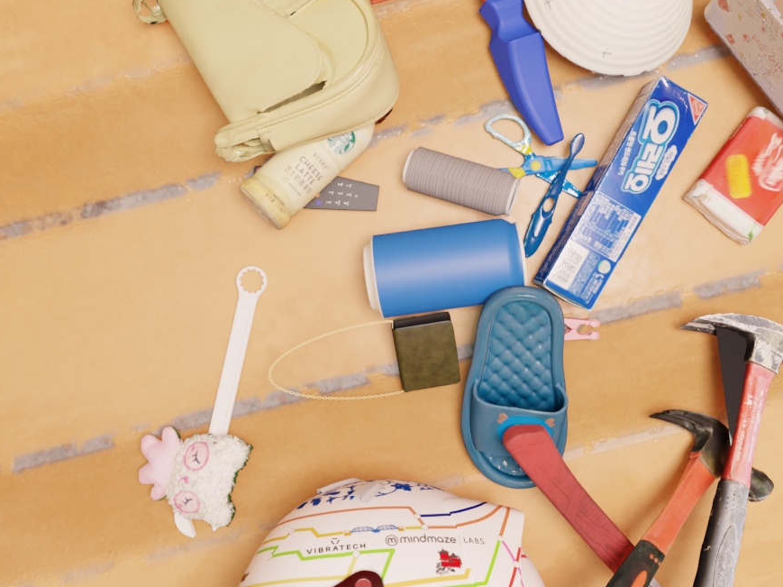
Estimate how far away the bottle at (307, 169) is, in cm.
78.4
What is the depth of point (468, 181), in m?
0.77
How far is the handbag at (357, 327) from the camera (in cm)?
79.2
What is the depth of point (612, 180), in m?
0.76
